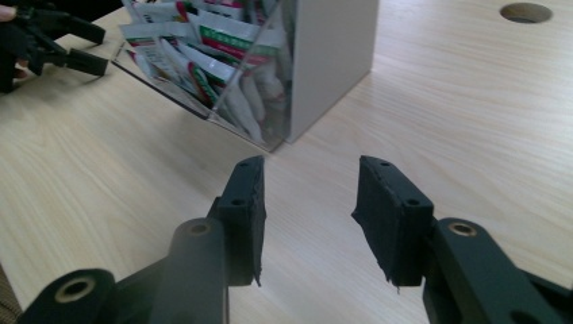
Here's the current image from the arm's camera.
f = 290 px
Prompt: i need the depth for the spot at (468, 249)
(Unit: cm) Just the number.
Response: 6

Prompt: How far into the scene is the spot at (368, 87), counting from the camera? (Unit: cm) Just the number.
Response: 29

Prompt: How far back from the spot at (118, 228) is the spot at (514, 42) along the optical axis? (Unit: cm) Just the number.
Response: 7

Prompt: Which is at a greater distance from the camera, the spot at (106, 263) or the spot at (265, 304)?
Response: spot at (106, 263)

Prompt: Find the depth of the spot at (461, 170). (Unit: cm) Just the number.
Response: 22

Prompt: If you measured straight from the spot at (118, 228) to the spot at (265, 304) with a ruler, what would you get? (Unit: cm) Just the number.
Response: 13

Prompt: How far is the spot at (461, 170) located from the spot at (368, 87)? (Unit: cm) Just the number.
Response: 12

